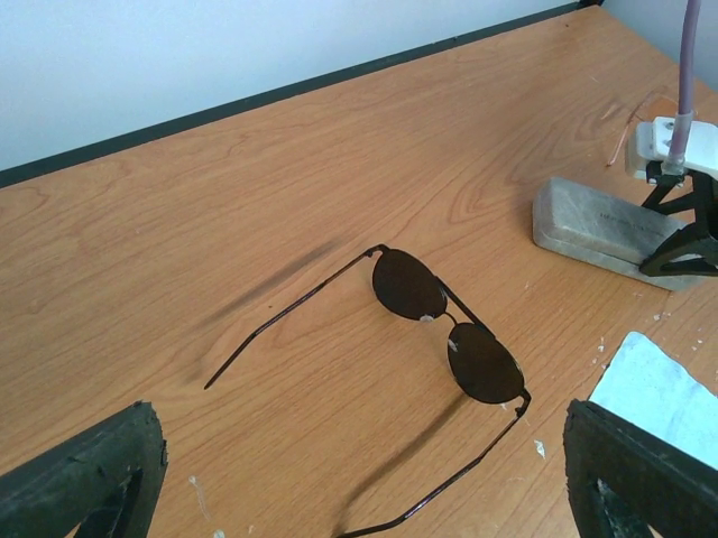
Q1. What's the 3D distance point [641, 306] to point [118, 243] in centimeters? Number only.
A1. 45.1

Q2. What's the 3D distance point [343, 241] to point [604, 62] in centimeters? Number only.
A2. 54.7

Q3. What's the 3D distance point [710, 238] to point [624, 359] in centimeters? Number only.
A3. 11.5

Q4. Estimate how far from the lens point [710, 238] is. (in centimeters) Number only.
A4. 33.1

